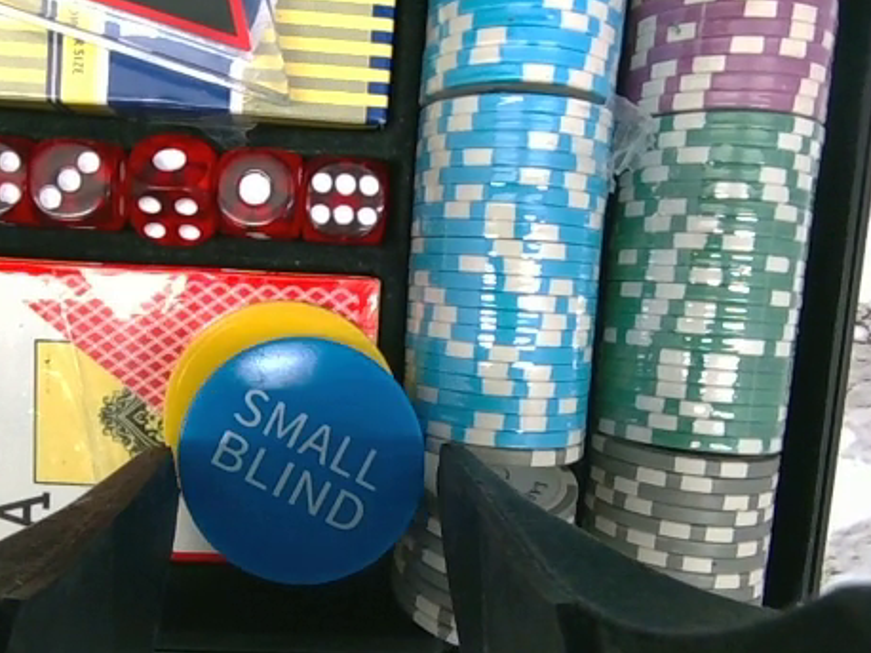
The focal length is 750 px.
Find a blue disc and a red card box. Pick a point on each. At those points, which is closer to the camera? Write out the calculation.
Blue disc: at (295, 402), depth ≈ 13.7 cm
Red card box: at (48, 360), depth ≈ 15.9 cm
Compare the depths: 13.7 < 15.9
Closer: blue disc
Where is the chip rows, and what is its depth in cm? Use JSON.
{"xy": [514, 189], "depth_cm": 14.1}
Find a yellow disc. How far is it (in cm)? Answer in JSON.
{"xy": [276, 322], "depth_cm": 15.4}
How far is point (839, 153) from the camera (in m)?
0.158
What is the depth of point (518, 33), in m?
0.138
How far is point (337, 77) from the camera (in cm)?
15.5
